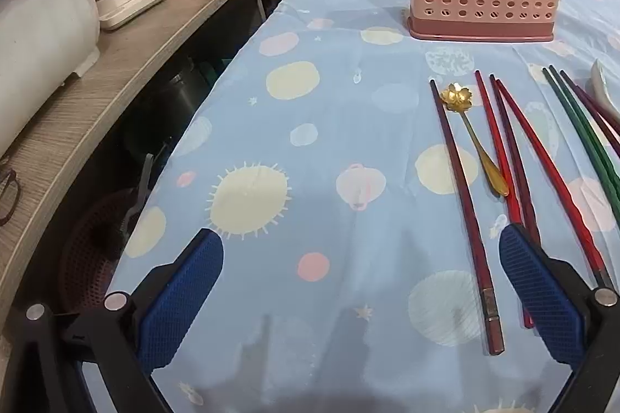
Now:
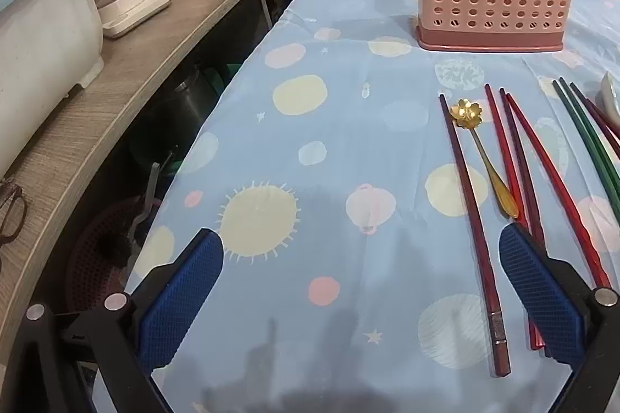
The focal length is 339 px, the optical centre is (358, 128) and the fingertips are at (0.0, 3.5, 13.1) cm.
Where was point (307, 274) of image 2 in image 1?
[297, 251]
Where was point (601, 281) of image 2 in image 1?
[595, 263]
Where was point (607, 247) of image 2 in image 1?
[599, 227]
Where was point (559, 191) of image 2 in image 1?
[549, 171]
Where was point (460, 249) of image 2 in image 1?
[450, 225]
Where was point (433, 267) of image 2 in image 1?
[423, 244]
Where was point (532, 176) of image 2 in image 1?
[523, 157]
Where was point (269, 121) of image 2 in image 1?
[261, 105]
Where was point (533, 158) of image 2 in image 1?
[524, 140]
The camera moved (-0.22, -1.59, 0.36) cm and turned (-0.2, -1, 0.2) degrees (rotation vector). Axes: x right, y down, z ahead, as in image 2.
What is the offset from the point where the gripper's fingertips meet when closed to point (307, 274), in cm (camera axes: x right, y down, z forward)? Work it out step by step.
Match in image 1: (297, 251)
Lens distortion: too large to triangulate
Depth: about 19.8 cm
Right of the camera: about -3.2 cm
Down from the camera: about 9.2 cm
Offset = (right, down, depth) - fingertips = (-3.2, 9.2, 19.8) - (0.0, 3.5, 13.1) = (-3.2, 5.7, 6.7) cm
Is that point where the fingertips would close? no
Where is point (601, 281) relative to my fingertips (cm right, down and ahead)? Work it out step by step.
Match in image 1: (595, 263)
Lens distortion: too large to triangulate
Depth: about 15.8 cm
Right of the camera: about 15.5 cm
Down from the camera: about 9.8 cm
Offset = (right, down, depth) - fingertips = (15.5, 9.8, 15.8) - (0.0, 3.5, 13.1) = (15.5, 6.3, 2.7) cm
Is that point where the fingertips would close? no
